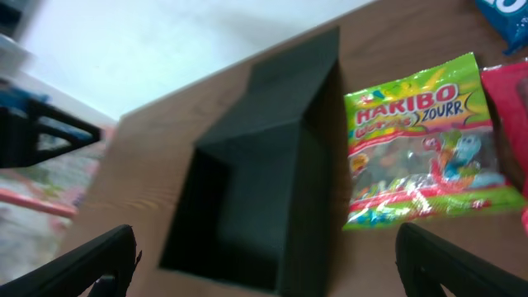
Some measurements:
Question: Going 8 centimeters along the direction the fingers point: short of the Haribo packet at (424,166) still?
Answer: yep

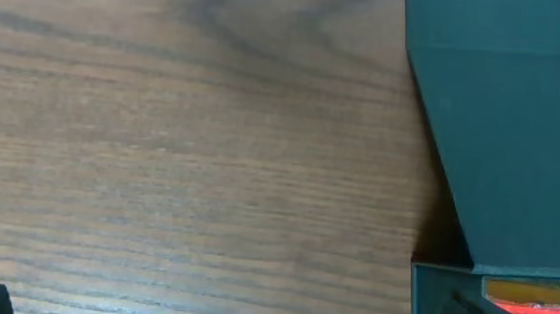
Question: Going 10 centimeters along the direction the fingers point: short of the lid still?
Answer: yep

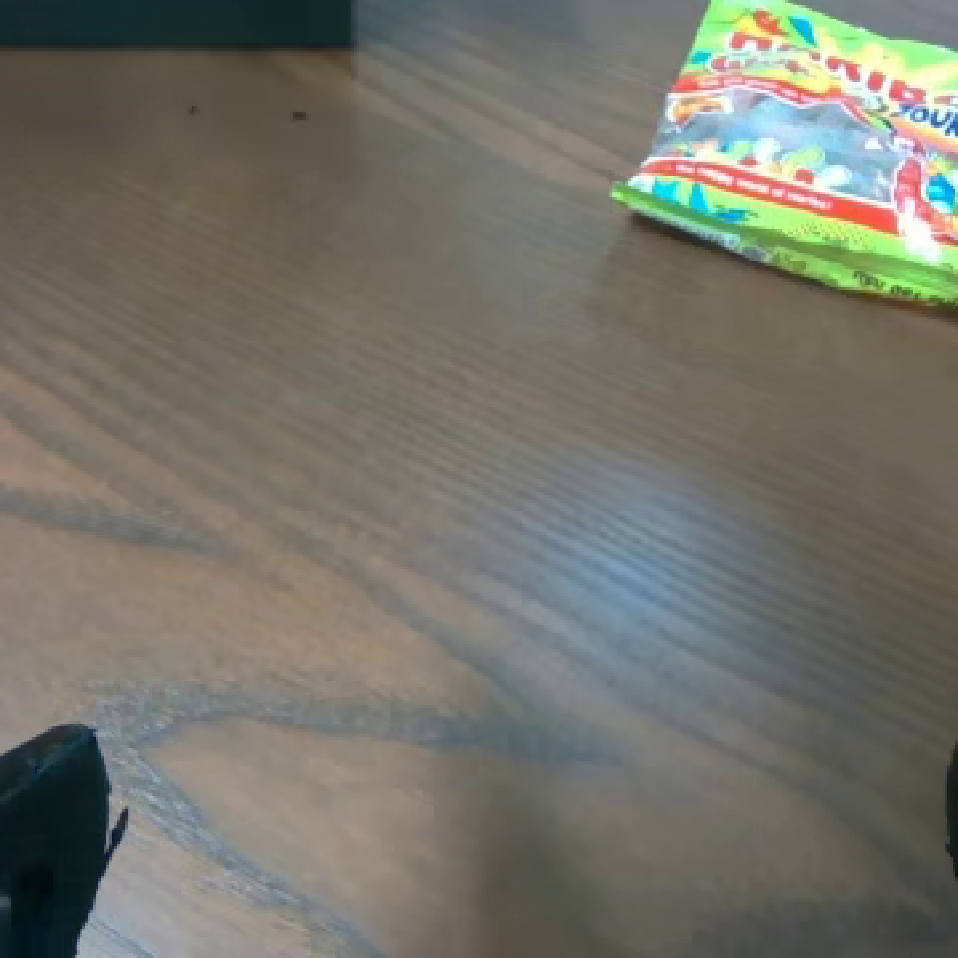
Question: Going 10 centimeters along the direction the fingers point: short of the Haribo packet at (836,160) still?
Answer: yep

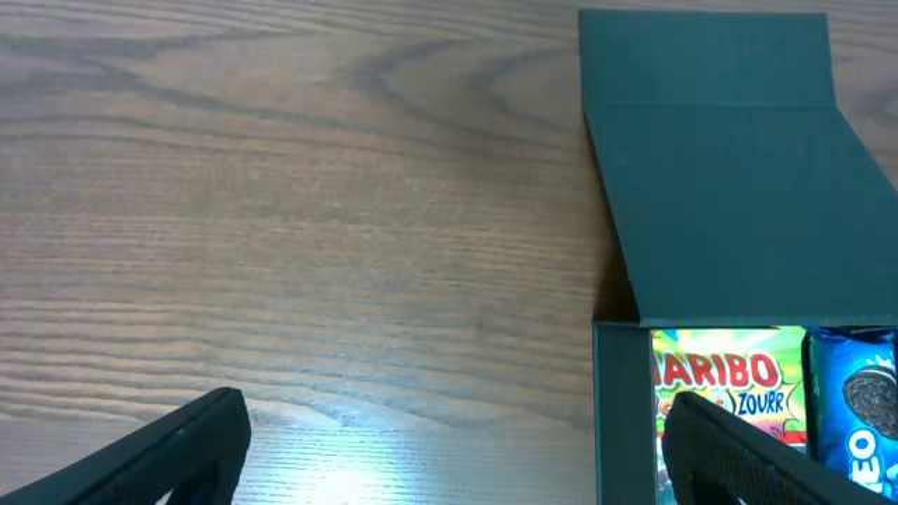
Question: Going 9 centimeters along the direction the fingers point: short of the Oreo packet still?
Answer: yep

